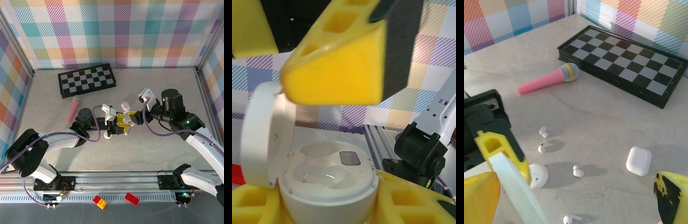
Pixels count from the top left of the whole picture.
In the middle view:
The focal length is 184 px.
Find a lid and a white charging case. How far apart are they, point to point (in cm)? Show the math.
Lid: at (265, 133), depth ≈ 5.8 cm
White charging case: at (328, 179), depth ≈ 6.6 cm
Offset across the image ≈ 2.7 cm
Depth offset = 6.6 − 5.8 = 0.8 cm
Straight-line distance = √(offset across the image² + depth offset²) = √(2.7² + 0.8²) = 2.8 cm
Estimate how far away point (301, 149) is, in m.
0.09
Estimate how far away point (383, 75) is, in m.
0.07
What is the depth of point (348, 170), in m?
0.07
